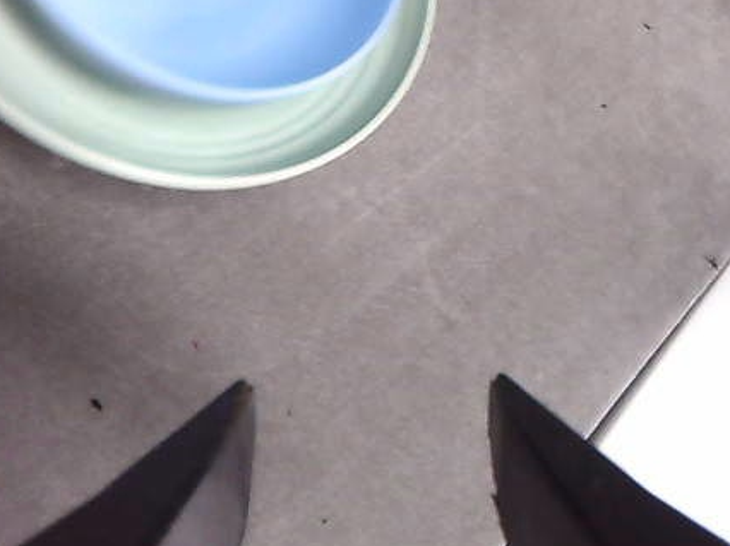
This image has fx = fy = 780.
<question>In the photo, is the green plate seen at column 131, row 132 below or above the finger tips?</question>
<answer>above</answer>
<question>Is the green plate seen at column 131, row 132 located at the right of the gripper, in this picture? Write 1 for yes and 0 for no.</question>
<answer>0</answer>
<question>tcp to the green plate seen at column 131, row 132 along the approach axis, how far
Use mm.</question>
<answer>200 millimetres</answer>
